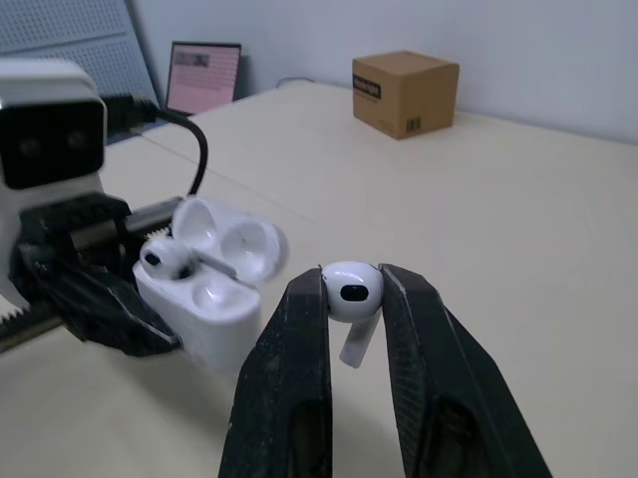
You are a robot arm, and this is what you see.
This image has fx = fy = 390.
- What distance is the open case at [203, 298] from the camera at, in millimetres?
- approx. 117 mm
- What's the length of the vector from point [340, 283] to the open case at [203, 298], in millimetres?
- approx. 46 mm
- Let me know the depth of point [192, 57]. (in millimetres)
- approx. 1015 mm
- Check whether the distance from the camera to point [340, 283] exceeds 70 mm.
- yes
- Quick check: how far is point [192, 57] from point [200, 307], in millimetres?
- approx. 1074 mm
